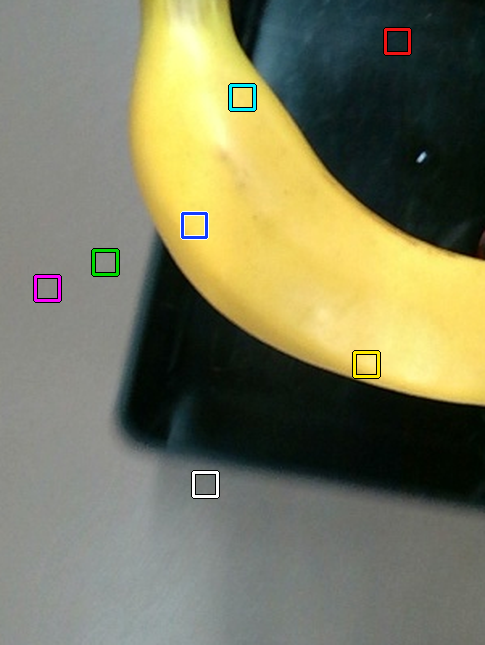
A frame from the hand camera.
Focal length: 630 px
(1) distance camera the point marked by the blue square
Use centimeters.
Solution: 12.9 centimeters
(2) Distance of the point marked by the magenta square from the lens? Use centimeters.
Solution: 32.8 centimeters
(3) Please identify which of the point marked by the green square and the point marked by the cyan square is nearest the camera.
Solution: the point marked by the cyan square
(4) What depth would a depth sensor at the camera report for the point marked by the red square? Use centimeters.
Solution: 32.7 centimeters
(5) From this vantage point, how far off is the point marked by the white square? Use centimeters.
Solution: 33.2 centimeters
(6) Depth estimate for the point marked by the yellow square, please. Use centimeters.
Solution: 12.7 centimeters
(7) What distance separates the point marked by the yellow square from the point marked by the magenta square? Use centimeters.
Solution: 23.7 centimeters
